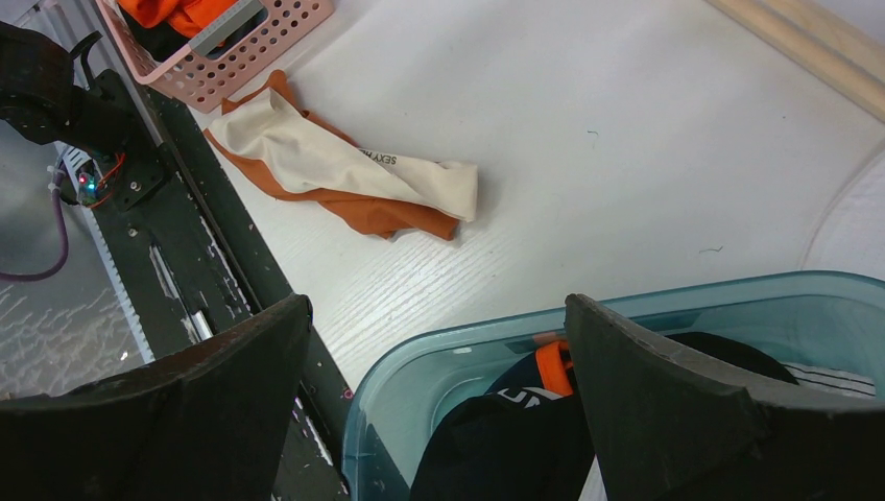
<question>Please estimate how far the white cloth at column 265, row 133 lies ahead of the gripper tips along its pointing axis. Use cm.</question>
<answer>28.8 centimetres</answer>
<question>What's the fingertip-to-target distance if the target is the teal bin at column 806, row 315? Use cm.</question>
<answer>26.3 centimetres</answer>
<question>left or right for the white cloth at column 265, row 133</question>
<answer>left</answer>
